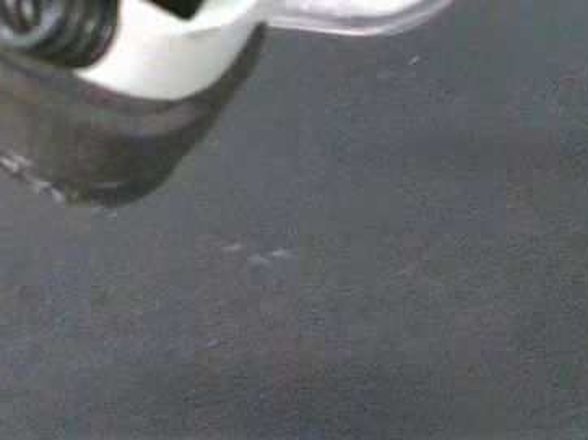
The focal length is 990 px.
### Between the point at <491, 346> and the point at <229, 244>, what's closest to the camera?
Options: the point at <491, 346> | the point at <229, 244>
the point at <491, 346>

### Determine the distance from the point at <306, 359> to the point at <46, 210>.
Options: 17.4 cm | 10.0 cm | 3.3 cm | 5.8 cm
10.0 cm

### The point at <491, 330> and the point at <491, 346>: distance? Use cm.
0.5 cm.

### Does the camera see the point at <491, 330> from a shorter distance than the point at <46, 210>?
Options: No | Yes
Yes

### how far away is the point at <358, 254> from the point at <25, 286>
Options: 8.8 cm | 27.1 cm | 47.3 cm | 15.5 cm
8.8 cm

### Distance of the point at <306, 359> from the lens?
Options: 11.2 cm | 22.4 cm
22.4 cm

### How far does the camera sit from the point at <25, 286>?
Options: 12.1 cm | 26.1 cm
26.1 cm

